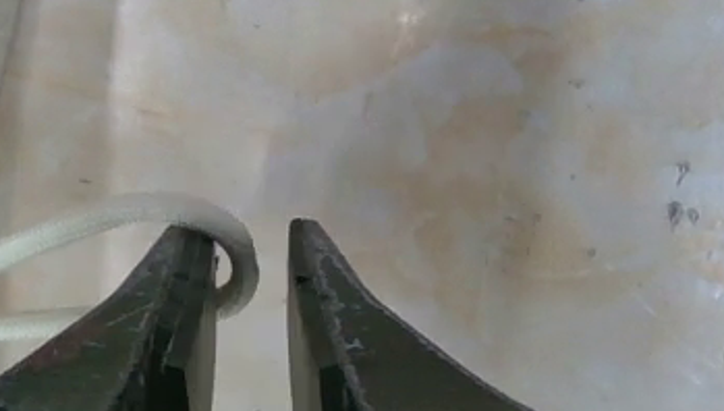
> Now determine: the surface at (146, 275) or the surface at (310, 376), which is farther from the camera?
surface at (146, 275)
> how far away is the surface at (220, 179) from the camera in this shot
In metres, please. Digits only.
0.175
> Is the surface at (212, 258) more distant from the camera than 0.2 metres? (Y/N)
N
> How far is the surface at (434, 142) from where the picture was taken in metres? Digits only.
0.162
